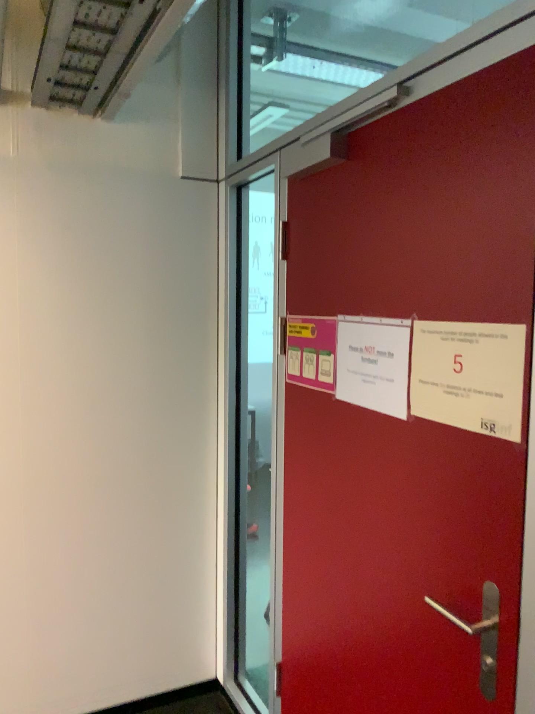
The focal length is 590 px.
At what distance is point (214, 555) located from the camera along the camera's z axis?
2459mm

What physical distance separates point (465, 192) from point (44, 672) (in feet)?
7.24

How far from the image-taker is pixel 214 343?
2.40 meters

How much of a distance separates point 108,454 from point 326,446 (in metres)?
0.98

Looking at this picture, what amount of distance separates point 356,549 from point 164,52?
1910 mm

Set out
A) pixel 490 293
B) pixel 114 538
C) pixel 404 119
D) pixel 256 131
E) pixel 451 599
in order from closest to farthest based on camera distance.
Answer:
pixel 490 293, pixel 451 599, pixel 404 119, pixel 114 538, pixel 256 131

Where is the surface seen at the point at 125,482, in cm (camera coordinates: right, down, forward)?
(-55, 52, 230)

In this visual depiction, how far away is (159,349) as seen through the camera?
91.7 inches

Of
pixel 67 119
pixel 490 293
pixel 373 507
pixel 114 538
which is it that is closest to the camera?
pixel 490 293

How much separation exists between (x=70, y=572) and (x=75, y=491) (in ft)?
1.01

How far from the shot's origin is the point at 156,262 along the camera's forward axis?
2.30 m

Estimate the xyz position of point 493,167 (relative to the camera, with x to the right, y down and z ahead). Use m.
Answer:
(0.42, -0.34, 1.09)

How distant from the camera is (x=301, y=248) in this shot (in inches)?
70.4

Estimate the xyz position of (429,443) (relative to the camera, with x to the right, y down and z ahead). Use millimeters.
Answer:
(348, 202, 1268)

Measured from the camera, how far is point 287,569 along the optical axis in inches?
75.7

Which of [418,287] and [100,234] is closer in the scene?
[418,287]

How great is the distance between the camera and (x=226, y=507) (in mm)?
2391

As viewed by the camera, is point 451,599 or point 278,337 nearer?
point 451,599

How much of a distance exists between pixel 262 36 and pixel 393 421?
1824mm

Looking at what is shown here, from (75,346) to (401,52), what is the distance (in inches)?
96.0

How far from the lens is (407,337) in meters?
1.33

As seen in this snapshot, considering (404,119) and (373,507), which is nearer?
(404,119)

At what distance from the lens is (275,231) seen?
6.28 ft
